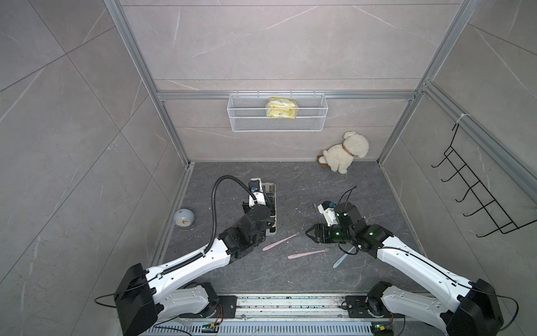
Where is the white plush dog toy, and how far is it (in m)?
(337, 157), 1.119 m
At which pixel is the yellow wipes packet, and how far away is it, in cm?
(278, 107), 89.0 cm
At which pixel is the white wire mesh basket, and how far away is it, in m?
(265, 113), 0.896 m
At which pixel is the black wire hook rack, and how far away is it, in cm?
(487, 202), 64.1 cm
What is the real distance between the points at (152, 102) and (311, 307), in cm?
110.0
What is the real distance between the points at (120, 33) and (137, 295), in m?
0.871
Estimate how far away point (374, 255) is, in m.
0.562
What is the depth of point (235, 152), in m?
1.218
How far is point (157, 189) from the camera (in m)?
1.003
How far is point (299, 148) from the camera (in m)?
1.204
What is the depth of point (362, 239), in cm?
57.0
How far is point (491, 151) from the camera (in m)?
0.614
